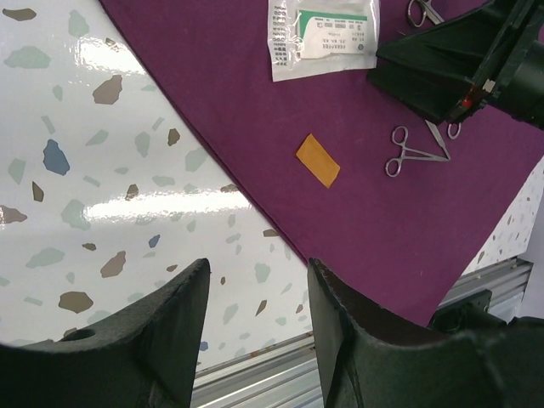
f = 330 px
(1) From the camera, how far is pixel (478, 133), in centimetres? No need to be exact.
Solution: 46 centimetres
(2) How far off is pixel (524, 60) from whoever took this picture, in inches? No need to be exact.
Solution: 10 inches
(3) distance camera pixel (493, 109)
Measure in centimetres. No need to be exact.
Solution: 47 centimetres
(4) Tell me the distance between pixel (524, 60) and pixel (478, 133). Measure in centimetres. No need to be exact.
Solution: 22 centimetres
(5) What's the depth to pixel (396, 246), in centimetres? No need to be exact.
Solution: 42 centimetres
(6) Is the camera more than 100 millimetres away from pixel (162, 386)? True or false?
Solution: false
